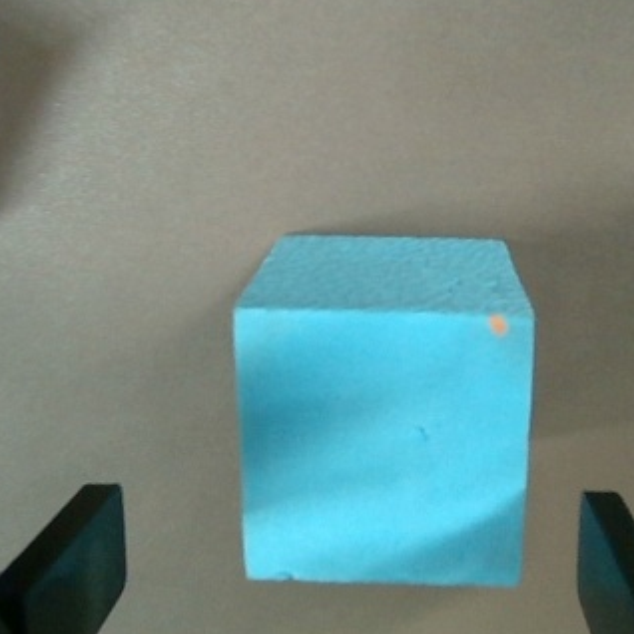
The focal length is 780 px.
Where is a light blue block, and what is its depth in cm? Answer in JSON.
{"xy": [383, 349], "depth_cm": 15.0}
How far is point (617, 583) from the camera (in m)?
0.12
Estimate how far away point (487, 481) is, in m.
0.16
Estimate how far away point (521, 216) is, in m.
0.20
